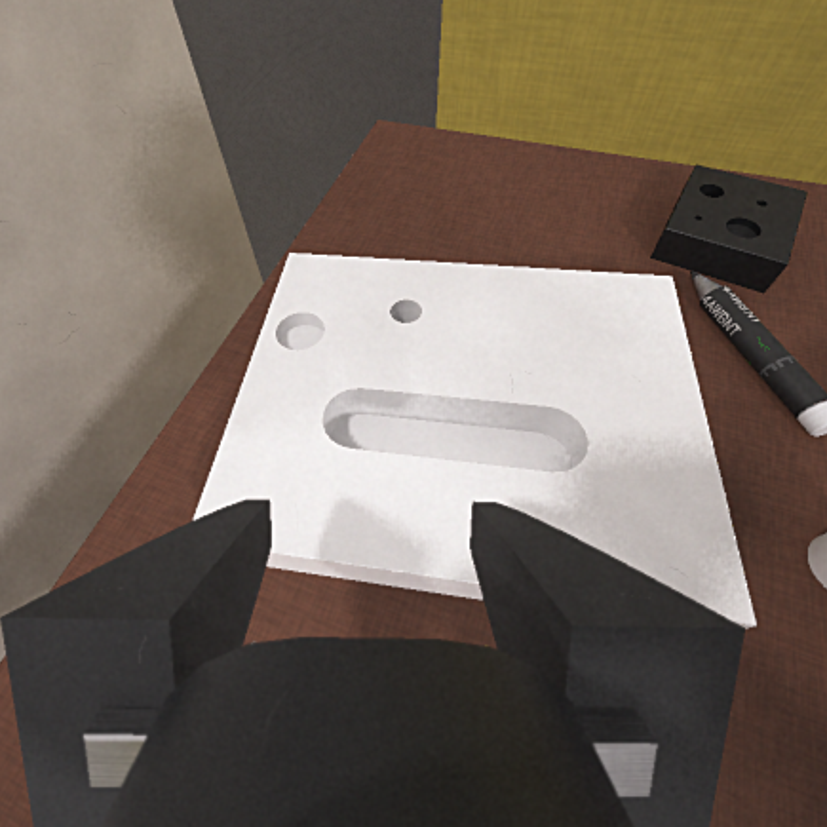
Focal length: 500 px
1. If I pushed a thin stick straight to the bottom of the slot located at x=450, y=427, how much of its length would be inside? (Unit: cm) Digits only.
2.5
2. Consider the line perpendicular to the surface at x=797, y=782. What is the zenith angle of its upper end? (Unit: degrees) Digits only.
0
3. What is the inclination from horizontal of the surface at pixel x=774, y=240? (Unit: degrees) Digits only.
0
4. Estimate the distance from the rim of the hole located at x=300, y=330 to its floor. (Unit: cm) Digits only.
1.1
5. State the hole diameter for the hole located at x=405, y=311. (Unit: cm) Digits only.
1.7
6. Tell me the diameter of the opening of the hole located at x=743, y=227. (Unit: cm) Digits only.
1.9
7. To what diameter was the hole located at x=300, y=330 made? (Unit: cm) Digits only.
2.7
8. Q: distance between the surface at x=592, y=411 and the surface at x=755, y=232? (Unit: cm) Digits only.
17.9
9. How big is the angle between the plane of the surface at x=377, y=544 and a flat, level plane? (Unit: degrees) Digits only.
0
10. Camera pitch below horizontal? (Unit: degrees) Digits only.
59
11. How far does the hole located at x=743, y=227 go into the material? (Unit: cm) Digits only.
0.4
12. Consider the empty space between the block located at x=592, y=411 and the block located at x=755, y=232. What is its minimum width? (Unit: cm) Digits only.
4.3
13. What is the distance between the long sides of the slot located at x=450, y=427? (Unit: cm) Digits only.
3.3
